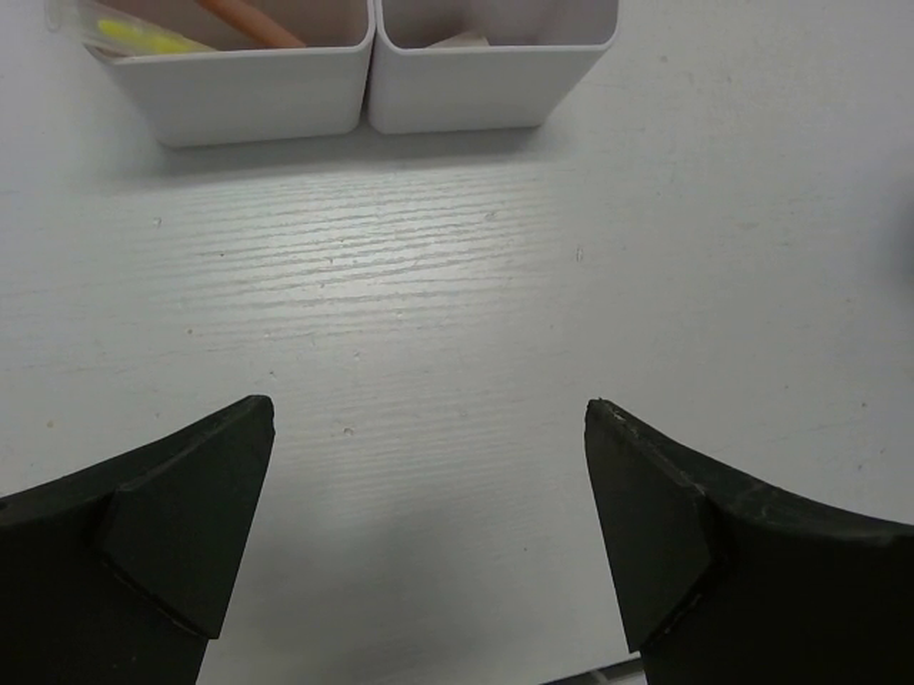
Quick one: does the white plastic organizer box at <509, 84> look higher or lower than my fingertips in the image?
higher
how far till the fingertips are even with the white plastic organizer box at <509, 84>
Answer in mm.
149
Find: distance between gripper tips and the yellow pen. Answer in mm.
157
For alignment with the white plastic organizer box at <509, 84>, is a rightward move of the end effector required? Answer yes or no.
yes
